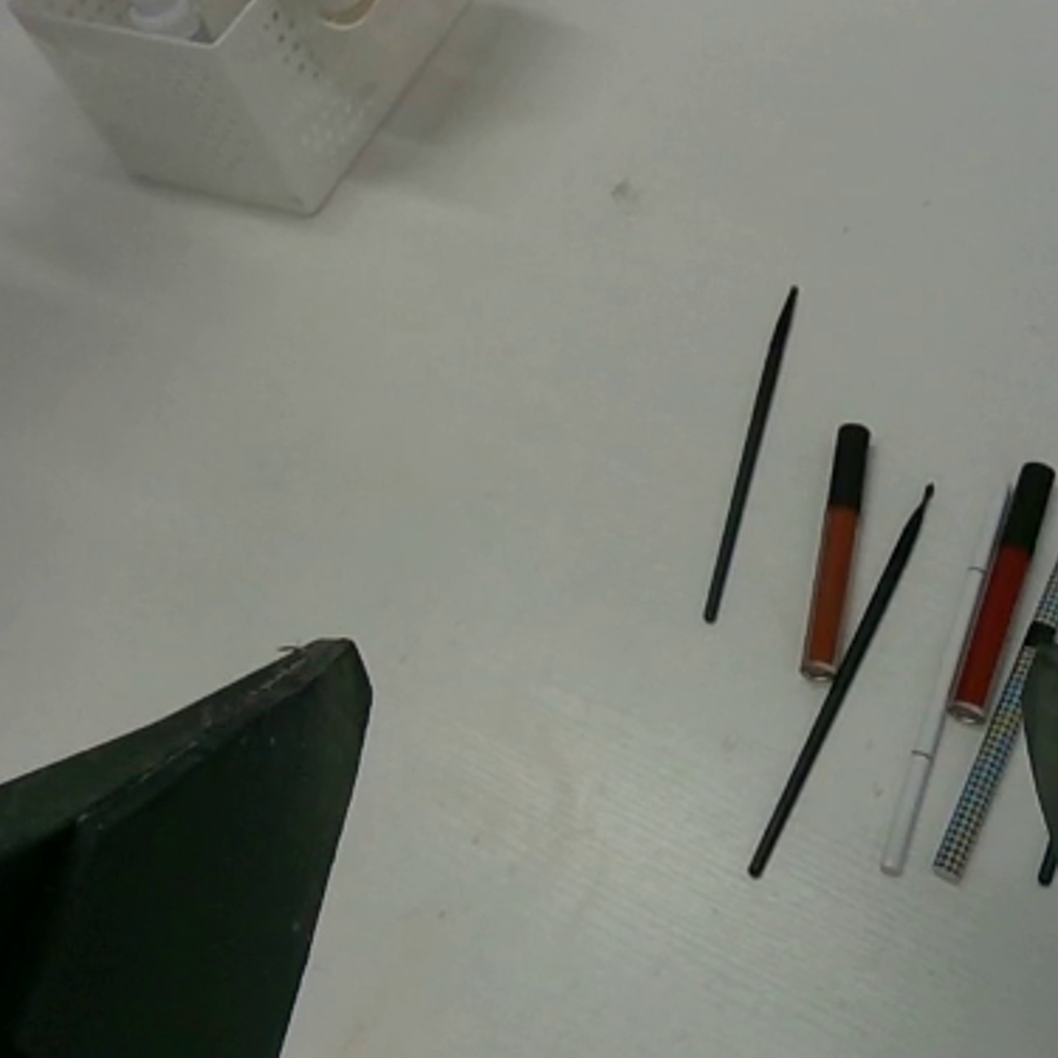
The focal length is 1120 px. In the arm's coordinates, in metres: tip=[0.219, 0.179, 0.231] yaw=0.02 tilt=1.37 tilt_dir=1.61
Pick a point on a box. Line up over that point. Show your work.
Box: pixel (249, 105)
Spot straight below the gripper: (778, 937)
Offset right in the picture ≈ -0.215 m
Offset up in the picture ≈ 0.334 m
Picture right, in the arm's axes = (cos(yaw), sin(yaw)) = (cos(0.02), sin(0.02)) = (1.000, 0.020)
Picture up, in the arm's axes = (-sin(yaw), cos(yaw)) = (-0.020, 1.000)
Move = offset right × picture right + offset up × picture up = -0.215 × (1.000, 0.020) + 0.334 × (-0.020, 1.000) = (-0.222, 0.330) m
Goal = tip + move = (0.219, 0.179) + (-0.222, 0.330) = (-0.003, 0.509) m
Length of the move = √((-0.222)² + 0.330²) = 0.398 m
Lined up before the move (within 0.02 m)? 0.398 ≥ 0.02, so no
